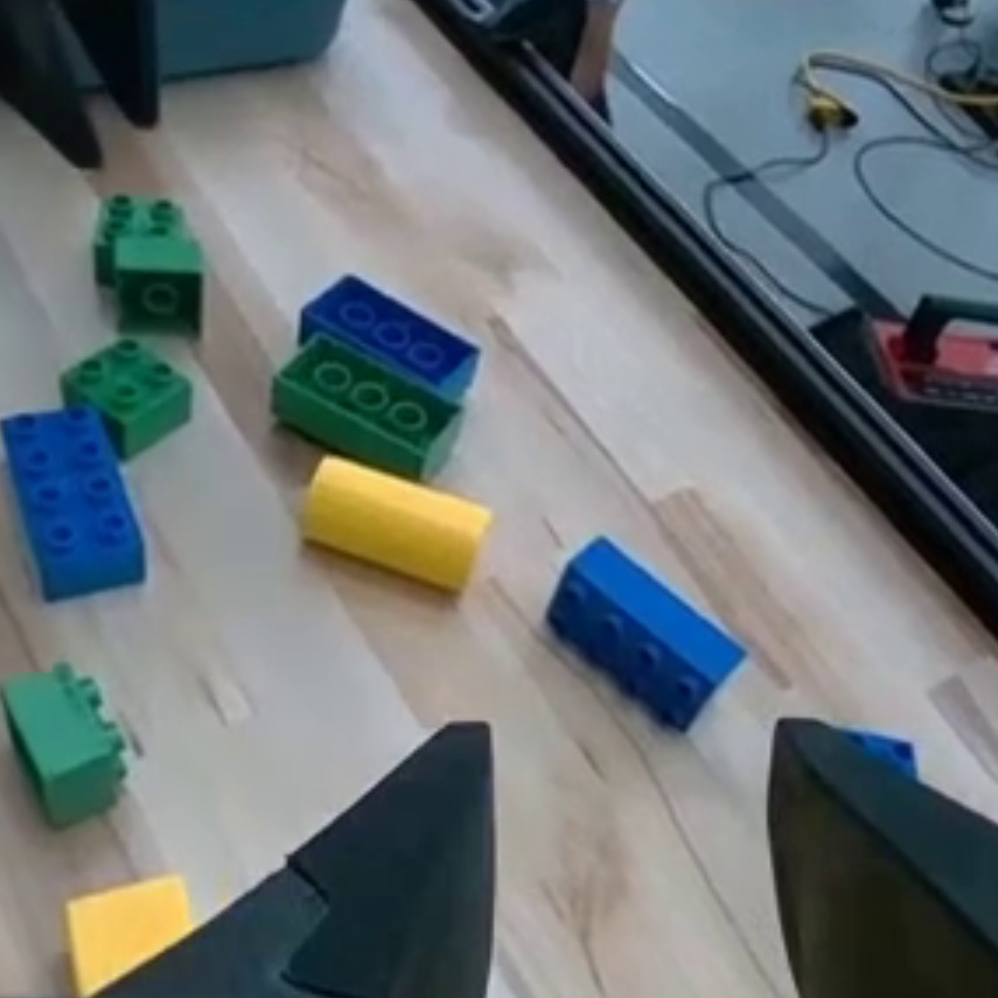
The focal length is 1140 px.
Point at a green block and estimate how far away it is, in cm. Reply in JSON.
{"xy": [68, 744], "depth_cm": 30.4}
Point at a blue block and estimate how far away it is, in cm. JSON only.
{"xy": [621, 614], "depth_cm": 37.4}
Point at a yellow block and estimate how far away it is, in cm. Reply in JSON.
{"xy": [397, 523], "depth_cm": 38.3}
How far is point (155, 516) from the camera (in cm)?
39.2
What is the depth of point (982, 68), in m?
3.017
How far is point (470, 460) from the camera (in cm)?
44.3
